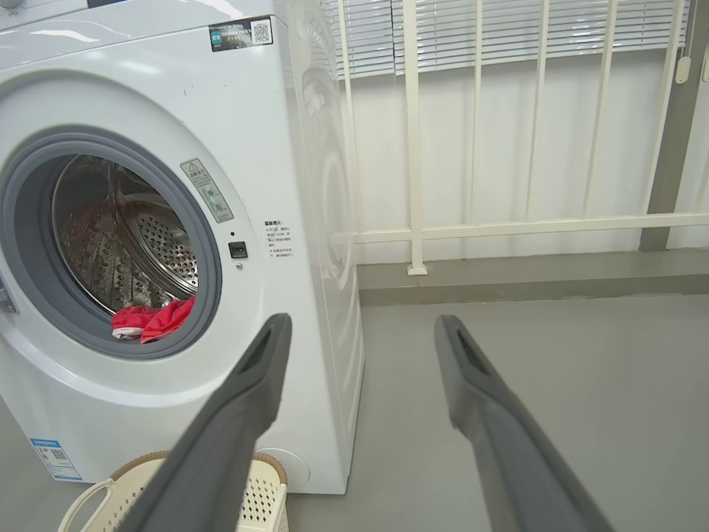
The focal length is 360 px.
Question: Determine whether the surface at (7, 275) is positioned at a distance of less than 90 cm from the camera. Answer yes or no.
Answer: Yes

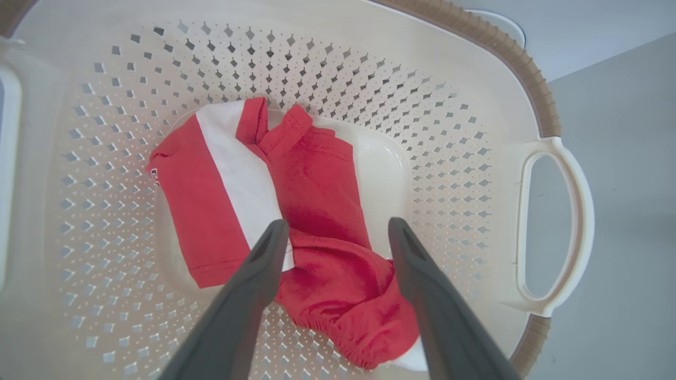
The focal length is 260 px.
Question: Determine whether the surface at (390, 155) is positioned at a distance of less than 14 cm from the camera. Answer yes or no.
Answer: No

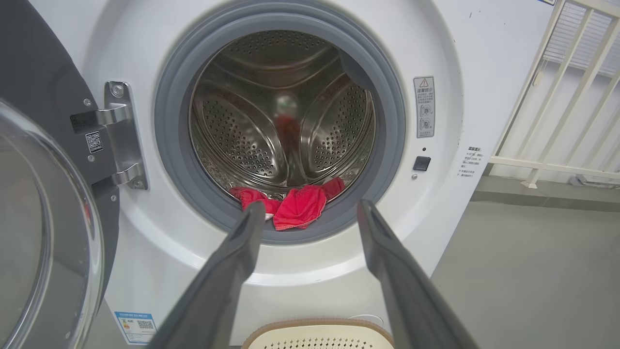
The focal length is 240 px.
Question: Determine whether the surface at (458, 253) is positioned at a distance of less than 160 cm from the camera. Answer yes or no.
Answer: Yes

